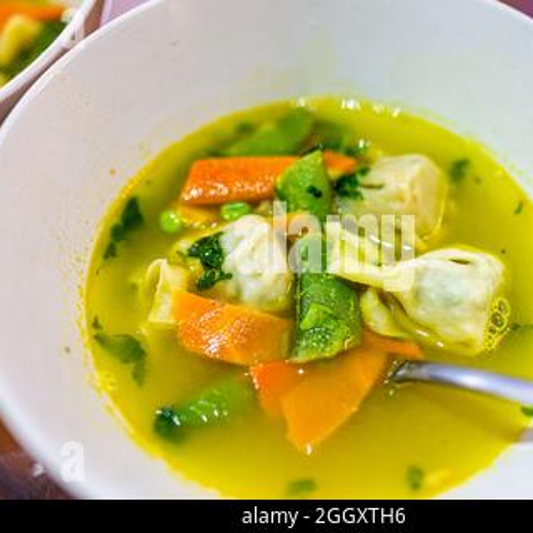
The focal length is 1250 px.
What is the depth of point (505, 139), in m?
0.345
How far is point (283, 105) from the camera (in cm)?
35.8
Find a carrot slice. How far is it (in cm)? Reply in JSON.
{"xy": [244, 177], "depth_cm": 34.0}
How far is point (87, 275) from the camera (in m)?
0.320
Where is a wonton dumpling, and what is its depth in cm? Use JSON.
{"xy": [402, 192], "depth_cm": 33.2}
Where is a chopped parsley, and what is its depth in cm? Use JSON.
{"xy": [210, 260], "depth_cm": 32.3}
